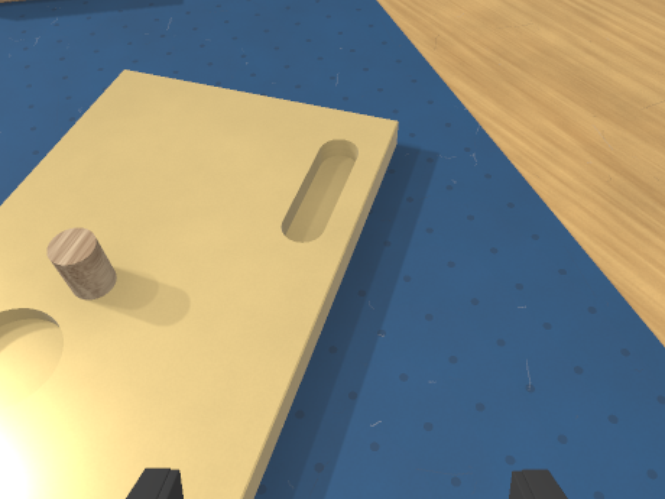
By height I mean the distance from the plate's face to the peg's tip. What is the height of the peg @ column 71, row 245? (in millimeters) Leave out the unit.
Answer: 18
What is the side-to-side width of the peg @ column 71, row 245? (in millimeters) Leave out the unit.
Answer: 15
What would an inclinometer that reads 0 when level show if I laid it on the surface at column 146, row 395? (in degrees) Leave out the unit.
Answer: 0
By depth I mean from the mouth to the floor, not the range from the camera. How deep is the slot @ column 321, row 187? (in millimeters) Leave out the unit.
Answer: 8
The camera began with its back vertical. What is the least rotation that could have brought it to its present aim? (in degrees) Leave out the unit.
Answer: 51
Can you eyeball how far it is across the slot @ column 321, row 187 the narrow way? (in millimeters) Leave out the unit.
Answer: 16
